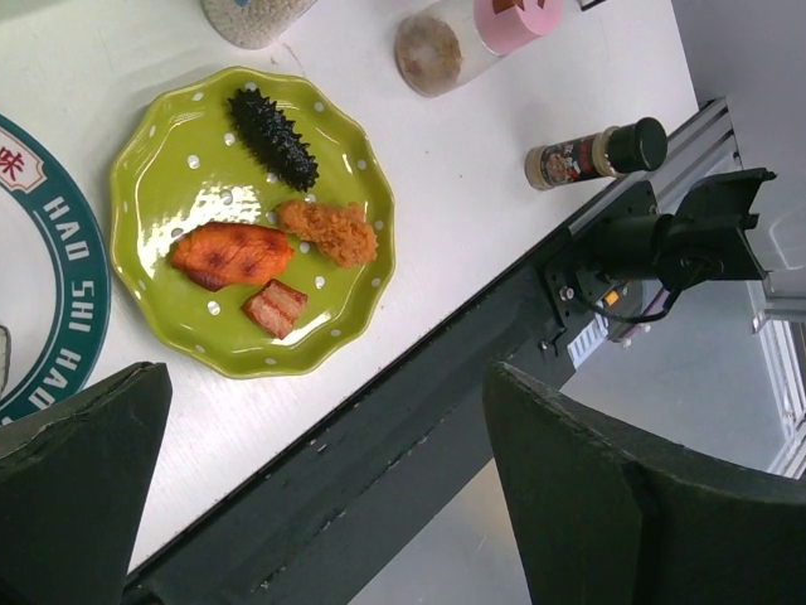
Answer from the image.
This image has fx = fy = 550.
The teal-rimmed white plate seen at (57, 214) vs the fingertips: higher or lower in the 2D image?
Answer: higher
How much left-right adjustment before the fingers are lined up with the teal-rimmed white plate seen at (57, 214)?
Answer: 14.6 cm left
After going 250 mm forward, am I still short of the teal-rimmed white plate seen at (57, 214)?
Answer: no
